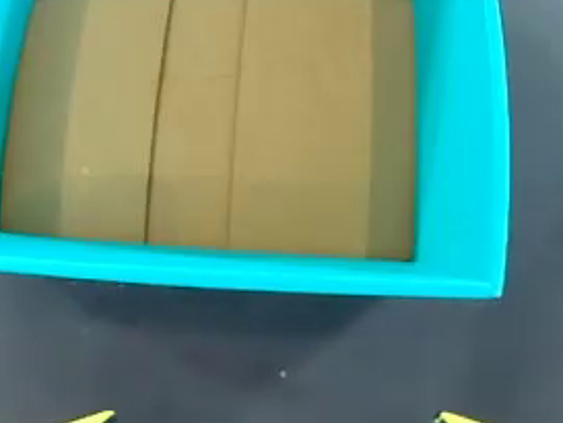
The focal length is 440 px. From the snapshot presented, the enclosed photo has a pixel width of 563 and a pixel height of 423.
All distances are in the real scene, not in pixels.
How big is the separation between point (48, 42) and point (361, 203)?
0.315m

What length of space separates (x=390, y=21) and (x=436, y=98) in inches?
3.74

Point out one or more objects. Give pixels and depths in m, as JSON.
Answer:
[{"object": "shoebox", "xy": [223, 269], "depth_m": 0.210}]

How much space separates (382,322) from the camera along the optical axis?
13.44 inches

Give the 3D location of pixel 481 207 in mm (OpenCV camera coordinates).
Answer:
(111, -4, 224)

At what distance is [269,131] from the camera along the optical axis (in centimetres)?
34.1

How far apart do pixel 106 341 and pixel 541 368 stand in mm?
399

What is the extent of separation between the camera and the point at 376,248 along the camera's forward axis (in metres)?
0.338

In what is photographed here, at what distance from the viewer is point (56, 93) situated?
338mm

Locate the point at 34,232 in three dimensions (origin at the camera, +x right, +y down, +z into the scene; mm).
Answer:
(-213, 13, 333)

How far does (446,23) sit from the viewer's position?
0.278 m

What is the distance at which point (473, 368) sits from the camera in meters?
0.342

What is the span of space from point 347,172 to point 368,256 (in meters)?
0.068

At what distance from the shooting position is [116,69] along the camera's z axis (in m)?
0.340

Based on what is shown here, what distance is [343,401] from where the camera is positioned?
0.338m
